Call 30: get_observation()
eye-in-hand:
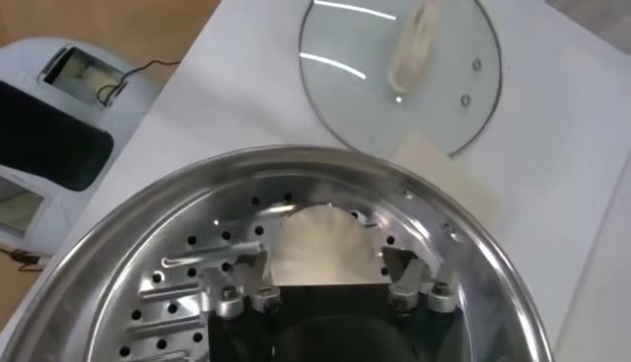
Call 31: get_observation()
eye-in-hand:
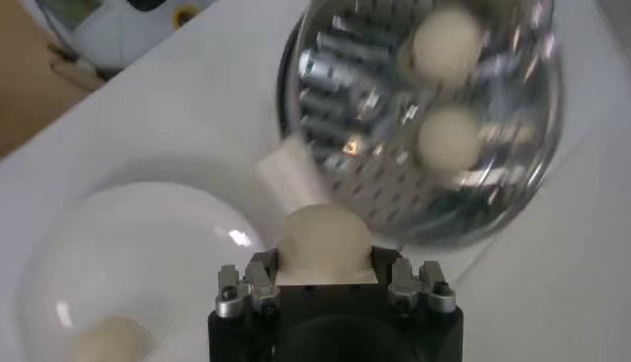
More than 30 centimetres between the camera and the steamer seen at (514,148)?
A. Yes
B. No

A.

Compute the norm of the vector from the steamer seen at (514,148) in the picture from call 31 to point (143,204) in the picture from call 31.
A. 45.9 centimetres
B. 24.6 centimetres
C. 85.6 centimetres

A.

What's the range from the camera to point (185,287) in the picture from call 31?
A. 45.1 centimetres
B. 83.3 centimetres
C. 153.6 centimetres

A.

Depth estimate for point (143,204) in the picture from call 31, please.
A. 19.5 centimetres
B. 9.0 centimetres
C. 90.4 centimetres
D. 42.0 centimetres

D.

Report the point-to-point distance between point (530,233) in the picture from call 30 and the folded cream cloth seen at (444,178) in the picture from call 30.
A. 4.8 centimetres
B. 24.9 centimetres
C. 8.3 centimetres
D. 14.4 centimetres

D.

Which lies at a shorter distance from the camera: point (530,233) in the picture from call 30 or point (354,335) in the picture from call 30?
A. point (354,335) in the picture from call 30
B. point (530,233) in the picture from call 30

A.

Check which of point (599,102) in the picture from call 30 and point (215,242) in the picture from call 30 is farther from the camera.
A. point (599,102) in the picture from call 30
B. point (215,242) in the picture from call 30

A.

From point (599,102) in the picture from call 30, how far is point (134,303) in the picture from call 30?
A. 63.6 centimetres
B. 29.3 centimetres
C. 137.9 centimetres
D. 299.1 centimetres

A.

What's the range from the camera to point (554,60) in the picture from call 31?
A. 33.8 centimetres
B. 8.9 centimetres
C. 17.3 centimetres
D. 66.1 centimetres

A.

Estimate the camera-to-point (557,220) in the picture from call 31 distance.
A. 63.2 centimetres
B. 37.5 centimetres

A.

